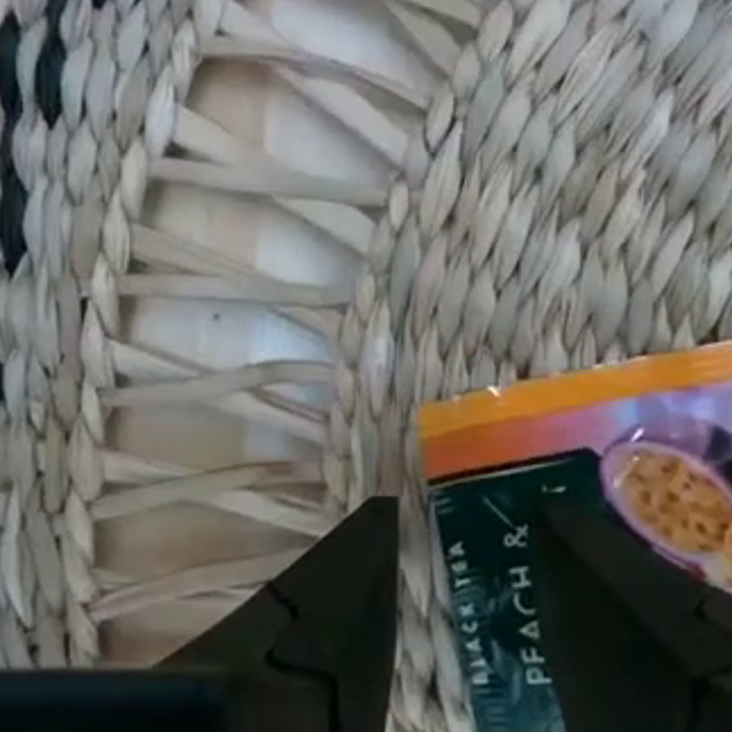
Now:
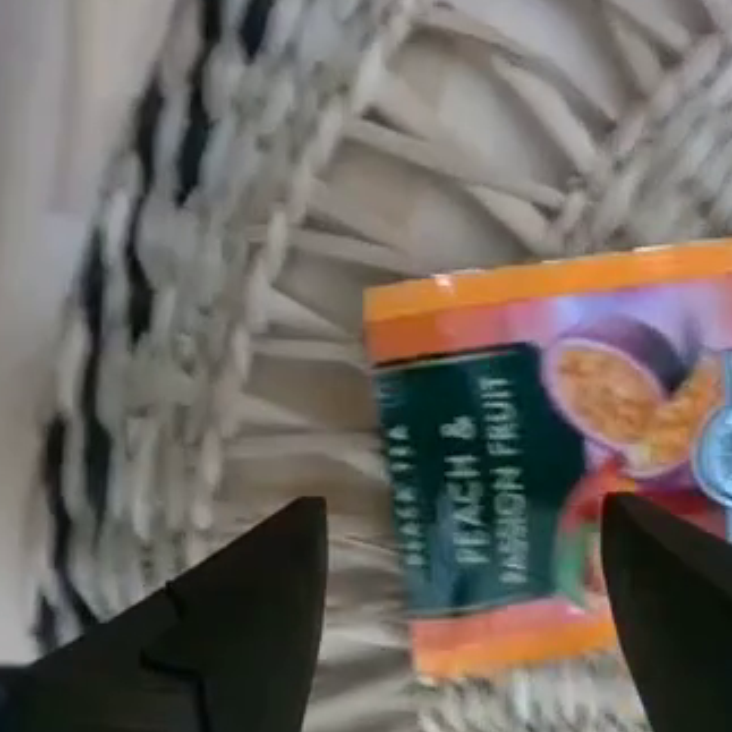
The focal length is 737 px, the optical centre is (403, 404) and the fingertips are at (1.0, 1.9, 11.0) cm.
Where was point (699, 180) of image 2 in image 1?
[523, 145]
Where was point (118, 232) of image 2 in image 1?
out of view
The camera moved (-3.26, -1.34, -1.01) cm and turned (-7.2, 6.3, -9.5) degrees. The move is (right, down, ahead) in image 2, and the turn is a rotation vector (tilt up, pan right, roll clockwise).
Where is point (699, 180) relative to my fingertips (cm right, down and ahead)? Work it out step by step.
Same point in image 1: (523, 145)
Lens distortion: small
With the camera's turn undone = (523, 145) rotated by (7.2, -6.3, 9.5) degrees = (496, 59)
Parallax in x = 496 - 699 = -203 px
Pixels from centre = 496 - 403 = 93 px
Depth = (focal length * move right - pixels from centre * move ahead) / parallax = (737 * (-3.26) - 93 * (-1.01)) / (-203) = (-2402.62 - (-93.93)) / (-203) = -2308.69 / (-203) = 11.4 cm
Right of the camera = (x - centre x) * depth / focal length = (699 - 403) * 11.4 / 737 = 4.6 cm
Down from the camera = (y - centre y) * depth / focal length = (180 - 404) * 11.4 / 737 = -3.5 cm
From the fingertips = (right, down, depth) - fingertips = (4.6, -3.5, 11.4) - (1.0, 1.9, 11.0) = (3.6, -5.4, 0.4) cm
Is that point where the fingertips would close? no
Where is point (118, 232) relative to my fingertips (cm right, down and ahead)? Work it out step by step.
Same point in image 1: out of view, so can't triangulate
Depth by eye ≈ 11.0 cm
Right of the camera = (x - centre x) * depth / focal length = (118 - 403) * 11.0 / 737 = -4.3 cm
Down from the camera = (y - centre y) * depth / focal length = (232 - 404) * 11.0 / 737 = -2.6 cm
From the fingertips = (right, down, depth) - fingertips = (-4.3, -2.6, 11.0) - (1.0, 1.9, 11.0) = (-5.3, -4.5, 0.0) cm
Is that point where the fingertips would close? no
